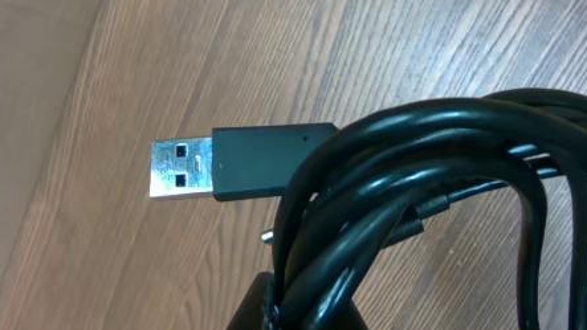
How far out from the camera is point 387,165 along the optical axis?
0.253ft

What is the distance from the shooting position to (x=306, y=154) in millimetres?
85

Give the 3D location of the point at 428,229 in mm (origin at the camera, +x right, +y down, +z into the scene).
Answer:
(116, 55, 367)

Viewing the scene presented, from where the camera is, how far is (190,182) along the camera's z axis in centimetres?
8.3

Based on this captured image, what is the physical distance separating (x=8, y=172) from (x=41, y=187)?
0.044 meters

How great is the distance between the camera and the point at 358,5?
1.239 feet

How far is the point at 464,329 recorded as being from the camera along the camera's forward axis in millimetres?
361

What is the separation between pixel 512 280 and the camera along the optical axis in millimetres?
344

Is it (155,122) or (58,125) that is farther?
(58,125)

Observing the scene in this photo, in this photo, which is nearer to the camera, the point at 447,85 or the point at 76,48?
the point at 447,85

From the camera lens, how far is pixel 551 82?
32.3 cm

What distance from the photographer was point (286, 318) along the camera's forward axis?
0.076 metres

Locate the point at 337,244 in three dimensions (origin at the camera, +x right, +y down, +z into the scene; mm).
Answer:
(8, 14, 76)

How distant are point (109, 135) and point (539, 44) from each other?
17.55 inches

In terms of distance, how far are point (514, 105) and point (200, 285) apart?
43.3cm

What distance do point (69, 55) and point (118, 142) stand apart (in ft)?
0.391

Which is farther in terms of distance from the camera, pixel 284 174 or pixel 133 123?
pixel 133 123

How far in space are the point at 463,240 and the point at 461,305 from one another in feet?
0.180

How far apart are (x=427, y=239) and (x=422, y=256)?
1.6 centimetres

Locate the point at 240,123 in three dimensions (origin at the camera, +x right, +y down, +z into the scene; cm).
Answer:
(-5.3, -4.1, 43.3)

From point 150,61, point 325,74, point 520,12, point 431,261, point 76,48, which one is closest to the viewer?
point 520,12

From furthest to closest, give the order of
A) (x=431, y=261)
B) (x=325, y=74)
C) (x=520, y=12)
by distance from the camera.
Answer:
1. (x=325, y=74)
2. (x=431, y=261)
3. (x=520, y=12)

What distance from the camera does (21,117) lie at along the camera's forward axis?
0.493m
